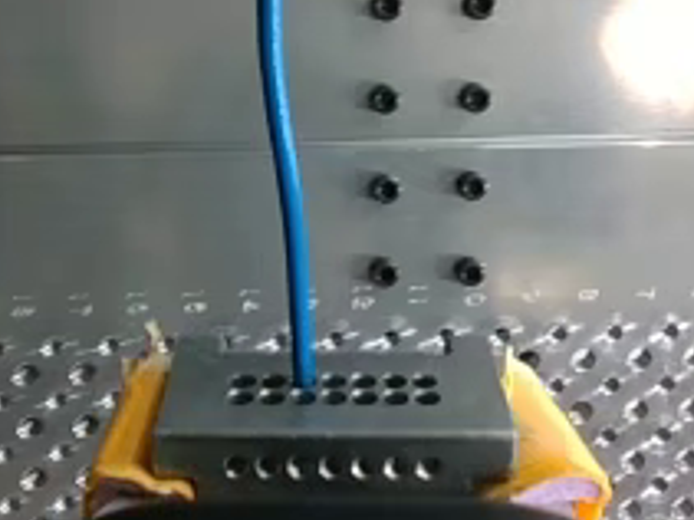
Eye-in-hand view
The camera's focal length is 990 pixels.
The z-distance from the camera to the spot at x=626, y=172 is 0.34 m.
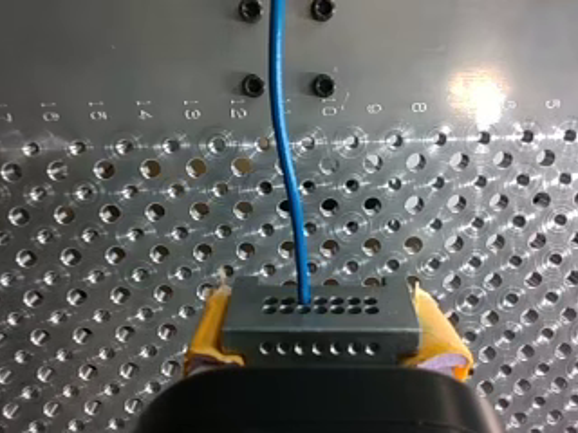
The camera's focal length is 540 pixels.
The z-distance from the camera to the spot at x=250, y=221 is 0.25 m.
